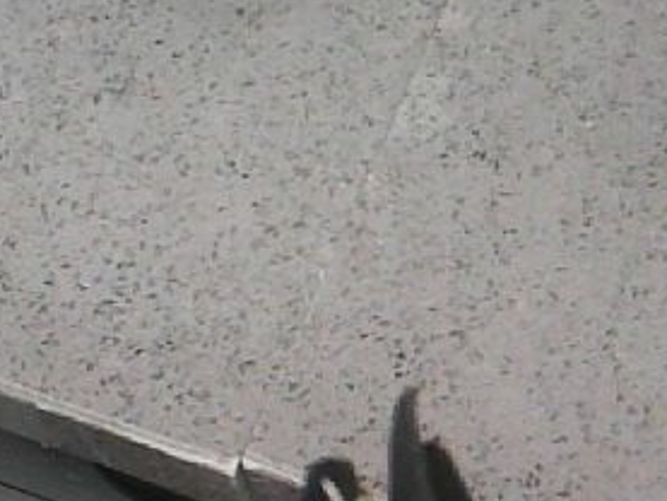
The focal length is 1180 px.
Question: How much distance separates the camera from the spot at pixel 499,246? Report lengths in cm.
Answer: 33.4

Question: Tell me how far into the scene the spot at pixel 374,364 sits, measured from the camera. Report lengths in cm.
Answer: 31.8

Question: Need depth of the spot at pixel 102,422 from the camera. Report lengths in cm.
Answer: 31.3

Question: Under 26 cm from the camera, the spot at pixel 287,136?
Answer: no

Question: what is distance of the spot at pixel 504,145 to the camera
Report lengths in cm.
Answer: 35.0

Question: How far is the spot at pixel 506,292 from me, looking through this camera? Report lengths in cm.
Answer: 32.6

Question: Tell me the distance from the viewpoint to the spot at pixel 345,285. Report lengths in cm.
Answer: 33.0

